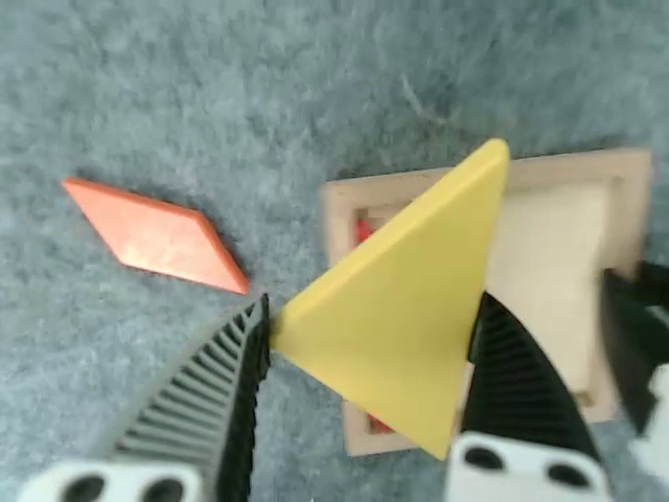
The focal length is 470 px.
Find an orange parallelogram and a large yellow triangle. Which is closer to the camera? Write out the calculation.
Orange parallelogram: at (157, 235), depth: about 16.7 cm
Large yellow triangle: at (402, 302), depth: about 10.8 cm
Comparison: 10.8 < 16.7
Answer: large yellow triangle
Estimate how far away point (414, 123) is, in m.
0.164
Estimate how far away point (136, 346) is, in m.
0.190
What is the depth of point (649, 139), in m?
0.172
